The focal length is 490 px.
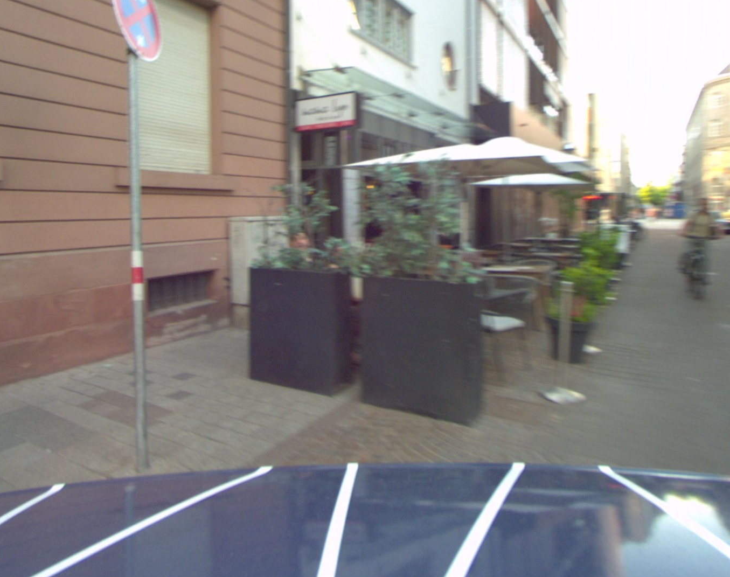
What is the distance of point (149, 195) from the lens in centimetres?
506

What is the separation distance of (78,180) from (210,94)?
216cm

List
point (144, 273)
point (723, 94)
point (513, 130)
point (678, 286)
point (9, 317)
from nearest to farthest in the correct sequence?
point (9, 317) → point (144, 273) → point (678, 286) → point (513, 130) → point (723, 94)

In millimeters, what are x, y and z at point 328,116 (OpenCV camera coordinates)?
(-528, -2445, 6673)

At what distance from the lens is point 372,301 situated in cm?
369

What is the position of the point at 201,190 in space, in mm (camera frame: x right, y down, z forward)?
(-1957, -1164, 5657)

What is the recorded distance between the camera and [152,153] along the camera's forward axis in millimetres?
5320

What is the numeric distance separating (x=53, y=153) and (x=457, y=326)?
3.84m

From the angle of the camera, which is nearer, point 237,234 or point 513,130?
point 237,234

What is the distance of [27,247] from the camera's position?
4.27 m

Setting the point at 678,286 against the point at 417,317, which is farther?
the point at 678,286

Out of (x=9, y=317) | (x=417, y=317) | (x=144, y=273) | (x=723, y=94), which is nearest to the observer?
(x=417, y=317)

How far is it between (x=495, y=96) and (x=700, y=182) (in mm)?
81997

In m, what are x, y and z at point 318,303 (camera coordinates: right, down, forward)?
(-0.39, 0.10, 3.94)

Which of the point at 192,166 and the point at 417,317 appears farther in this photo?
the point at 192,166

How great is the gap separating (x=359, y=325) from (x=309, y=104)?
4708 millimetres

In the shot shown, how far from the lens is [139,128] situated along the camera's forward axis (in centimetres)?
519

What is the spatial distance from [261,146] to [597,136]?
6629 centimetres

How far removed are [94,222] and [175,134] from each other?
1.54 metres

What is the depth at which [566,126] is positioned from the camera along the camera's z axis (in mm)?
28834

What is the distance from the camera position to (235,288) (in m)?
6.14

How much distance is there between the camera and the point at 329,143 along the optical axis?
8.36 m

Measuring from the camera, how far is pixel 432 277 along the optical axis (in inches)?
138
